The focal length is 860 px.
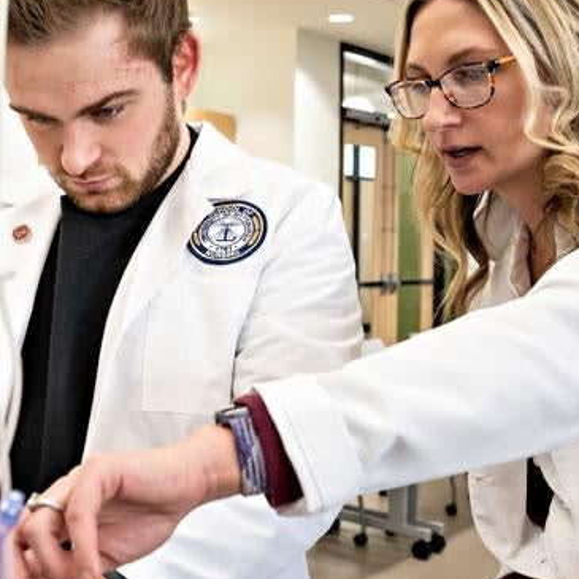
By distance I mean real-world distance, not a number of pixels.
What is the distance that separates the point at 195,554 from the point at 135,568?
0.07m

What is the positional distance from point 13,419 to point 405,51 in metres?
0.98

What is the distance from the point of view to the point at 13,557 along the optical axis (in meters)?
0.55

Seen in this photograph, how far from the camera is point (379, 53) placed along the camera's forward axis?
20.8 feet

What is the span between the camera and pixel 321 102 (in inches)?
229

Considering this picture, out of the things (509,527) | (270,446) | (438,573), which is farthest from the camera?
(438,573)

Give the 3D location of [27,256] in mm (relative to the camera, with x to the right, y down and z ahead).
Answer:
(-354, -44, 1171)

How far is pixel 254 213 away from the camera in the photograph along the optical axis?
3.59ft

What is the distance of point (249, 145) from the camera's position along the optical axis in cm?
582

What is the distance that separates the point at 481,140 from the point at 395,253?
551 centimetres

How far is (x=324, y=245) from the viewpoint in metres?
1.08

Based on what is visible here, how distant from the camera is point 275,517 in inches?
34.4

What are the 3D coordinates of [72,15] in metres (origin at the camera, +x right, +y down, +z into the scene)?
(-0.24, -0.30, 0.98)

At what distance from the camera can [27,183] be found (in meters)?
1.34

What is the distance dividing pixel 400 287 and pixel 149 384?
5.75 m

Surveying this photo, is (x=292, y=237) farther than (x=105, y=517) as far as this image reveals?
Yes

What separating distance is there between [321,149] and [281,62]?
24.0 inches

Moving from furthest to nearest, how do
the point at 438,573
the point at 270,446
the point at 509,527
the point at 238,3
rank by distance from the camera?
the point at 238,3, the point at 438,573, the point at 509,527, the point at 270,446

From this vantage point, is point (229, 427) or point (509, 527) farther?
point (509, 527)

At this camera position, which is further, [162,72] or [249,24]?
[249,24]

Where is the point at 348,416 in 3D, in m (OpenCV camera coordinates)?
(0.04, 0.09, 0.59)

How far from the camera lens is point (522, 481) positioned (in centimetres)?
118

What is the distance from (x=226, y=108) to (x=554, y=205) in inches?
196
